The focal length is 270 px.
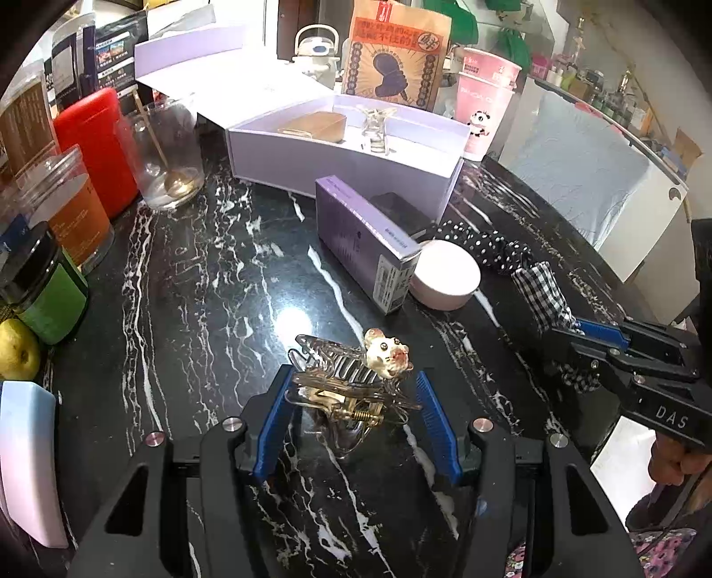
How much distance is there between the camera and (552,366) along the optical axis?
5.56 inches

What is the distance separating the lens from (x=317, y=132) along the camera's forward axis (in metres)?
0.258

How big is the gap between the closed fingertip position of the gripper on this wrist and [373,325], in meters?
0.041

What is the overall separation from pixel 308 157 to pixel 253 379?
18.2 centimetres

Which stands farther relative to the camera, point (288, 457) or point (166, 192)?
point (166, 192)

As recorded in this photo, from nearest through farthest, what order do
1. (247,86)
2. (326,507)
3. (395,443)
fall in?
(326,507) → (395,443) → (247,86)

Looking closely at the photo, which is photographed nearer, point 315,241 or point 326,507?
point 326,507

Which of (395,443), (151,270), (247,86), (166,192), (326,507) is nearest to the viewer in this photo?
(326,507)

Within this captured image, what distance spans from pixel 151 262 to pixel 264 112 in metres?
0.208

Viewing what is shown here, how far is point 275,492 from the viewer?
0.102 metres

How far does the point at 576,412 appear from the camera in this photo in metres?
0.133

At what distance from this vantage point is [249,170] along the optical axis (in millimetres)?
245

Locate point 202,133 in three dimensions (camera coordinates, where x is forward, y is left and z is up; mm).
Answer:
(346, 260, 286)

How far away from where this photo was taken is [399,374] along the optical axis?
0.351ft

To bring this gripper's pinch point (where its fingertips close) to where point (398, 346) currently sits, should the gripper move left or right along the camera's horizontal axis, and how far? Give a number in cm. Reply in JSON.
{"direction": "right", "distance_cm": 1.8}

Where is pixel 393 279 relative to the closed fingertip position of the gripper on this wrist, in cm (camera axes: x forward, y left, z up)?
(1.1, -2.0, 4.6)

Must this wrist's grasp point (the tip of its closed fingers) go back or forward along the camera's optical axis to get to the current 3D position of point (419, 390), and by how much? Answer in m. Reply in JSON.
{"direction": "back", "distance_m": 0.021}

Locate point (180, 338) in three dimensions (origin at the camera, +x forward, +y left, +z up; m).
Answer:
(0.145, 0.109, -0.023)

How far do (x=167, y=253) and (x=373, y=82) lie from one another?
14.94 inches

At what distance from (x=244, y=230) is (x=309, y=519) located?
206mm

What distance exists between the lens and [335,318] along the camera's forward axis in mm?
164

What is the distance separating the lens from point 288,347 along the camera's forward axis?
150 mm

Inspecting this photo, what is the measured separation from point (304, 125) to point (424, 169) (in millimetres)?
179

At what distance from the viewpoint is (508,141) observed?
1379 millimetres

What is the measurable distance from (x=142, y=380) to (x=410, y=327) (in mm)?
172

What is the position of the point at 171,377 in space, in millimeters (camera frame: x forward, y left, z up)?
(129, 107, -45)
